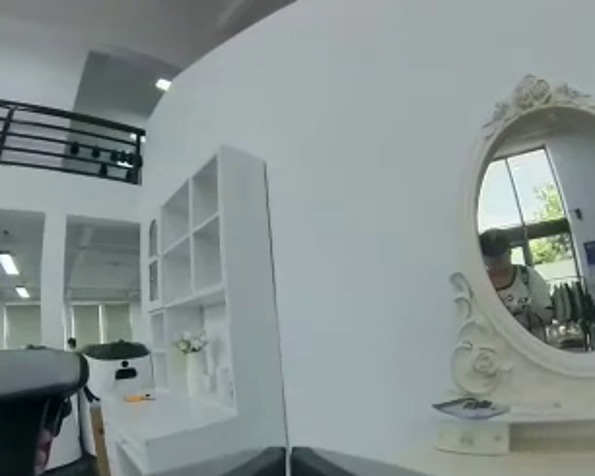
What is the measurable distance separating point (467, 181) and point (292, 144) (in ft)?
2.69

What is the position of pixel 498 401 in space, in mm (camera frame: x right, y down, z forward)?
(484, 360, 547)

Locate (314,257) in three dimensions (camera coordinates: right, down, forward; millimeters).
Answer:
(65, 75, 1148)

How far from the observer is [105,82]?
391.1cm

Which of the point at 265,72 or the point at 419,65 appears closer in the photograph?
the point at 419,65

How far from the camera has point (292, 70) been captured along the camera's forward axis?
143.1 centimetres

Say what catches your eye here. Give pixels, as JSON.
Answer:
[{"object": "oval mirror", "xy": [564, 234]}]

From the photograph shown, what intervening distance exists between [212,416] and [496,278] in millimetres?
1069

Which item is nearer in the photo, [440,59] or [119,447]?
[440,59]

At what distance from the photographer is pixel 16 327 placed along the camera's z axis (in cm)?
419.0

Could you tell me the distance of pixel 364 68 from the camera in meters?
1.11

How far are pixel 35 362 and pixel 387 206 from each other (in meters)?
0.95

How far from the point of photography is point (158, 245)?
5.588 ft

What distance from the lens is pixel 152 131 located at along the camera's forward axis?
10.340 ft

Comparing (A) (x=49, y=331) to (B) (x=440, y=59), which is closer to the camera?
(B) (x=440, y=59)

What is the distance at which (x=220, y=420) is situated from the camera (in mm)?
933

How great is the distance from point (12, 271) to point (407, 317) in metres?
5.59

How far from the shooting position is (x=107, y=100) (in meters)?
3.89
